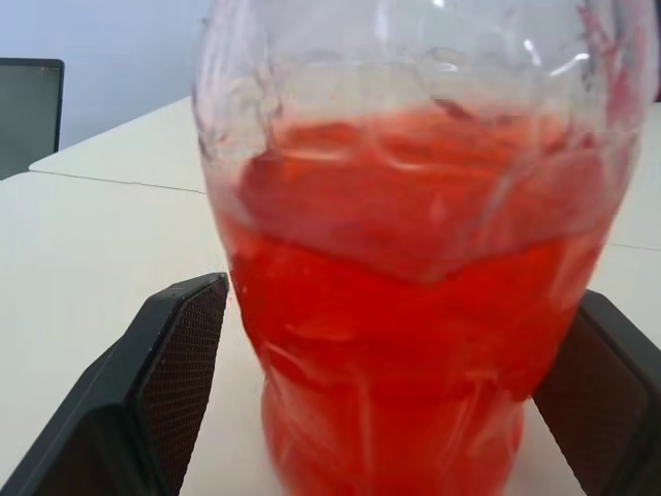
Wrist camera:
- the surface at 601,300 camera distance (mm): 75
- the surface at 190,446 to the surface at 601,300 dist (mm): 80
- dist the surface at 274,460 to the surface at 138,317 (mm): 57
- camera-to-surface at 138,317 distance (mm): 70
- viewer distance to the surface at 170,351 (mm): 66
